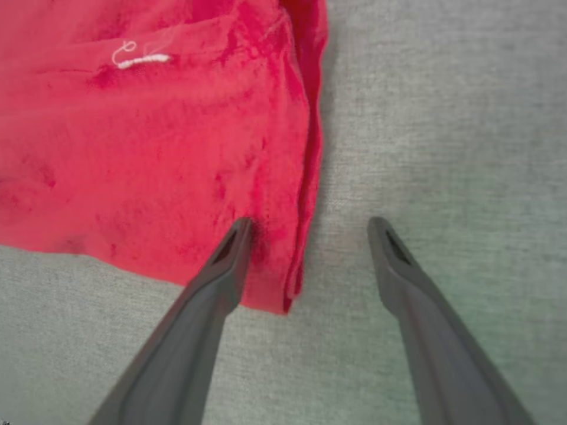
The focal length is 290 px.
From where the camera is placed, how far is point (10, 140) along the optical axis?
143 mm

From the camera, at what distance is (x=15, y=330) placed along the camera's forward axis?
174mm

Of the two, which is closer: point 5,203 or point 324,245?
point 324,245

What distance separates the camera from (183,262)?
4.81 inches

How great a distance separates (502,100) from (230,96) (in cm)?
9.7

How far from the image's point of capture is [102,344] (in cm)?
14.9

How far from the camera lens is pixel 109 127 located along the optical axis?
12.9 centimetres

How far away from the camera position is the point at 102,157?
0.442 ft

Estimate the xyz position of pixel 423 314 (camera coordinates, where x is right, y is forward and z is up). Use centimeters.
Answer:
(3.4, 6.8, -2.5)

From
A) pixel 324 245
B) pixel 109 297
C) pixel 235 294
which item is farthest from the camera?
pixel 109 297

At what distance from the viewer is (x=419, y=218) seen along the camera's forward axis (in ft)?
0.32

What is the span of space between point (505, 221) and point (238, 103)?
0.342 ft

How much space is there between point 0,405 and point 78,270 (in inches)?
5.58

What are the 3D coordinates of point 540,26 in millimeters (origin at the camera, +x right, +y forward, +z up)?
(85, 85, 62)

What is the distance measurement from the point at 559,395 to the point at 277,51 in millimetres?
154

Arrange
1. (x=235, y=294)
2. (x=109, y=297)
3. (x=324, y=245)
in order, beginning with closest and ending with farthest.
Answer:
(x=235, y=294)
(x=324, y=245)
(x=109, y=297)

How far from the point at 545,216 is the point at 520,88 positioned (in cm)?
4.3

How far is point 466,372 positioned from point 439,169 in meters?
0.06

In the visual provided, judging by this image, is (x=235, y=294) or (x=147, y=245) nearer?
(x=235, y=294)

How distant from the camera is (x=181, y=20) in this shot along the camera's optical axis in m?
0.12

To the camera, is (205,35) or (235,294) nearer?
(235,294)

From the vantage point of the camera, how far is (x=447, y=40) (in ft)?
0.31

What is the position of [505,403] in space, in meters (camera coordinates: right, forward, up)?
(0.041, 0.049, -0.036)
